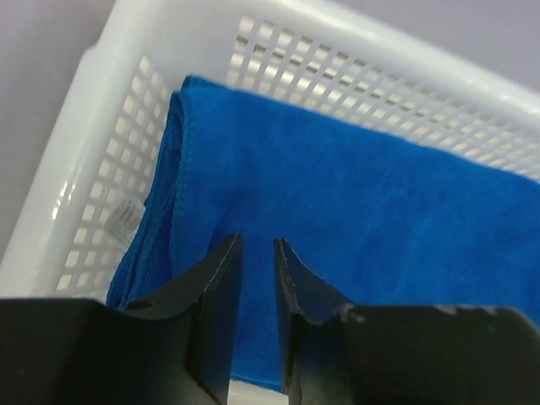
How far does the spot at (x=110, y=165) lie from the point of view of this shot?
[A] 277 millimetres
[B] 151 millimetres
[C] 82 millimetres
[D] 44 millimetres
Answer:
[B] 151 millimetres
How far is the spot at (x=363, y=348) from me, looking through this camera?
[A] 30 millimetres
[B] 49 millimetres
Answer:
[A] 30 millimetres
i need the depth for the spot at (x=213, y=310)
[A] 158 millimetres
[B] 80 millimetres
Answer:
[B] 80 millimetres
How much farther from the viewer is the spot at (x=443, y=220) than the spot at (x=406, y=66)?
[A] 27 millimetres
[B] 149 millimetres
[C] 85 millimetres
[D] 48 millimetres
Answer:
[D] 48 millimetres
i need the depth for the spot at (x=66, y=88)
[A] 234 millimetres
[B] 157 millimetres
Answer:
[A] 234 millimetres
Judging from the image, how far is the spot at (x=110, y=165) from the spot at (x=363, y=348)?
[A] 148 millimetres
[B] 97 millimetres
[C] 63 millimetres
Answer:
[A] 148 millimetres
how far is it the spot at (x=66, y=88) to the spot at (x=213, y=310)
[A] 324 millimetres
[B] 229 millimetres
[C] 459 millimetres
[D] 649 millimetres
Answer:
[B] 229 millimetres
